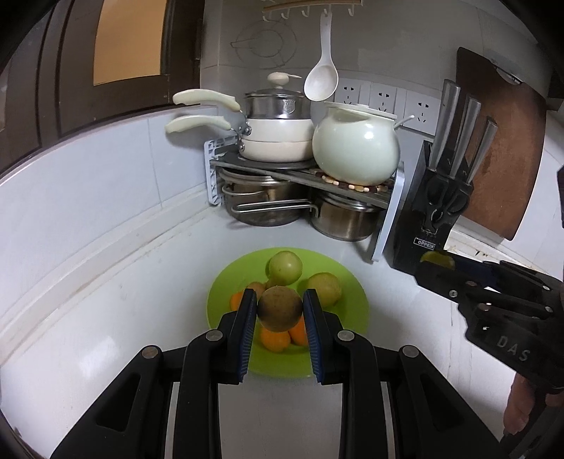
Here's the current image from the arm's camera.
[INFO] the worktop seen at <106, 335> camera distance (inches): 9
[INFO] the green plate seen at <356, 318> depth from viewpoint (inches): 10
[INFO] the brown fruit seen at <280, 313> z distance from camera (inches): 4
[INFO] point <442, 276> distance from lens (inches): 4
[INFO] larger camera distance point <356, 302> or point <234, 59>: point <234, 59>
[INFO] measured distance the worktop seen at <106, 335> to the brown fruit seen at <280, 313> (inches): 11
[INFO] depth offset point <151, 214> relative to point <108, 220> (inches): 3
